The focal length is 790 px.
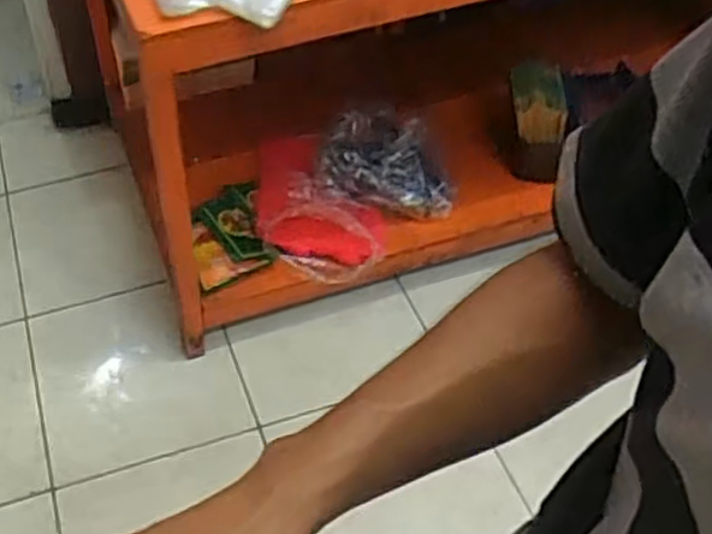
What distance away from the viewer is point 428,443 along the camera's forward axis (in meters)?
0.424

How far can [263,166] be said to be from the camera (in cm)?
165.2

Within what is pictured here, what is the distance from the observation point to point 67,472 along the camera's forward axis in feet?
4.534

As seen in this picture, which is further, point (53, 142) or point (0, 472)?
point (53, 142)

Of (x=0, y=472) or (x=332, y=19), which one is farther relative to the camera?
(x=0, y=472)

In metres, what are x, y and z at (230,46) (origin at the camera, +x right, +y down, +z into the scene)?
(-0.170, -0.300, 1.043)

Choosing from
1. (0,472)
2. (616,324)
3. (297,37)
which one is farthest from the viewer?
(0,472)

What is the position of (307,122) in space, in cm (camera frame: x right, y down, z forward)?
(-10.9, -31.9, 172.1)

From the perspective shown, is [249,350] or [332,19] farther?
[249,350]

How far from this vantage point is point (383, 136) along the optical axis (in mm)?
1678

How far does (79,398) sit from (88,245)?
39.0 cm

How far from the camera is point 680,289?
0.299 metres

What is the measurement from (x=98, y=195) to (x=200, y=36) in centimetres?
91.4

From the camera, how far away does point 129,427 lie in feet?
4.778

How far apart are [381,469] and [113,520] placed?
1.102 metres

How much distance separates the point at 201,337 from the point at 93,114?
749mm

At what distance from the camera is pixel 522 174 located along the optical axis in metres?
1.694

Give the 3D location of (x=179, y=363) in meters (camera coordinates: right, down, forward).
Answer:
(-0.351, 0.192, 1.553)

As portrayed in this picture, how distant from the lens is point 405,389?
1.390ft

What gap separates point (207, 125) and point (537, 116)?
67.9cm

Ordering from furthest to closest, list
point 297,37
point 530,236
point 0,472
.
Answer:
point 530,236
point 0,472
point 297,37

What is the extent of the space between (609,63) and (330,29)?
0.886m

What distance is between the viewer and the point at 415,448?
0.420 meters
